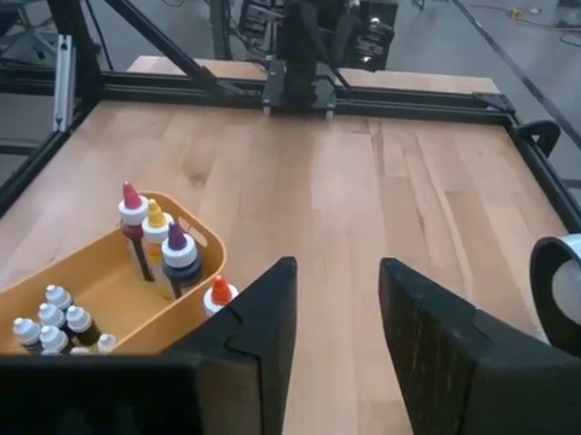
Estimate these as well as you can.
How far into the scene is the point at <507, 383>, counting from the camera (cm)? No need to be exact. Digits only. 5
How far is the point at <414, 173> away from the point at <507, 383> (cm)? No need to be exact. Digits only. 55
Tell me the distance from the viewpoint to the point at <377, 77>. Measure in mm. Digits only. 783
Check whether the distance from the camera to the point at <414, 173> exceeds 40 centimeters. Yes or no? yes
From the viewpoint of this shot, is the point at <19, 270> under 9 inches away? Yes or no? no
